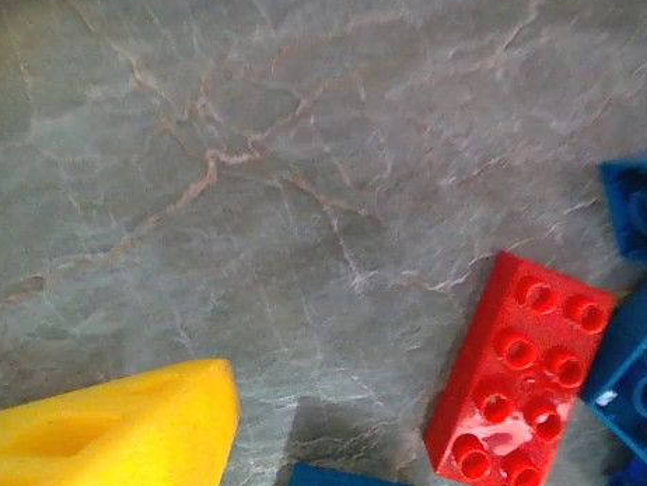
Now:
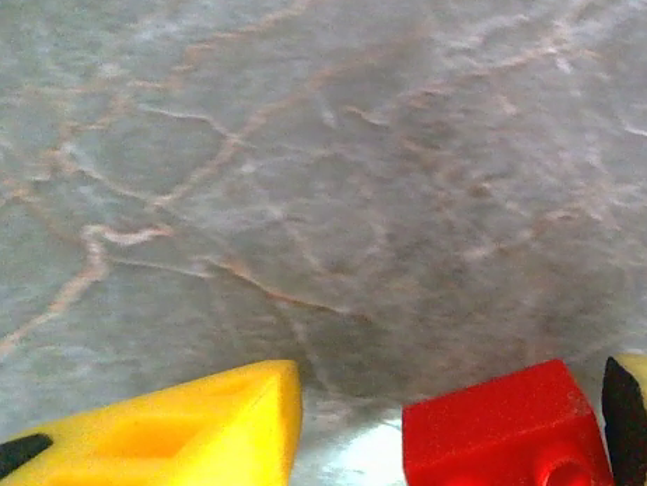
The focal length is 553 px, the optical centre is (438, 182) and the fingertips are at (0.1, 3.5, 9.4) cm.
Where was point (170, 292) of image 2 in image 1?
[256, 194]
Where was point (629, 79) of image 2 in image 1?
[536, 84]
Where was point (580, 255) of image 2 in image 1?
[507, 187]
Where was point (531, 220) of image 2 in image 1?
[479, 163]
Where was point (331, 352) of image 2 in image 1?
[354, 239]
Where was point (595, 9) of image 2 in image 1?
[518, 43]
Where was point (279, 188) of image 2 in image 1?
[330, 134]
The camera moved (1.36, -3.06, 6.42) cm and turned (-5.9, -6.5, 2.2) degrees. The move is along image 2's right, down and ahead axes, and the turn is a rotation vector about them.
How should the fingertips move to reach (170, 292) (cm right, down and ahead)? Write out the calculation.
In image 1: (256, 194)
Lens distortion: small
Corrected for the turn = (256, 194) rotated by (5.9, 6.5, -2.2) degrees = (322, 143)
Shift in x = 322 - 170 = 152 px
Pixels from centre = 322 - 438 = -116 px
Depth = (focal length · move right - pixels from centre · move ahead) / shift = (553 · 1.36 - (-116) · 6.42) / 152 = (752.08 - (-744.72)) / 152 = 1496.8 / 152 = 9.8 cm
Right of the camera = (x - centre x) · depth / focal length = (170 - 438) · 9.8 / 553 = -4.7 cm
Down from the camera = (y - centre y) · depth / focal length = (292 - 182) · 9.8 / 553 = 1.9 cm
From the fingertips = (right, down, depth) - fingertips = (-4.7, 1.9, 9.8) - (0.1, 3.5, 9.4) = (-4.8, -1.6, 0.4) cm
If I closed now, would that point be between the fingertips? maybe
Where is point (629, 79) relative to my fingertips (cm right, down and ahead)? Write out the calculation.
In image 1: (536, 84)
Lens distortion: small
Corrected for the turn = (536, 84) rotated by (5.9, 6.5, -2.2) degrees = (600, 15)
Shift in y = 15 - 79 = -64 px
Pixels from centre = 15 - 182 = -167 px
Depth = (focal length · move down - pixels from centre · move ahead) / shift = (553 · (-3.06) - (-167) · 6.42) / (-64) = (-1692.18 - (-1072.14)) / (-64) = -620.04 / (-64) = 9.7 cm
Right of the camera = (x - centre x) · depth / focal length = (629 - 438) · 9.7 / 553 = 3.4 cm
Down from the camera = (y - centre y) · depth / focal length = (79 - 182) · 9.7 / 553 = -1.8 cm
From the fingertips = (right, down, depth) - fingertips = (3.4, -1.8, 9.7) - (0.1, 3.5, 9.4) = (3.3, -5.3, 0.3) cm
If I closed now, would that point be between the fingertips? no
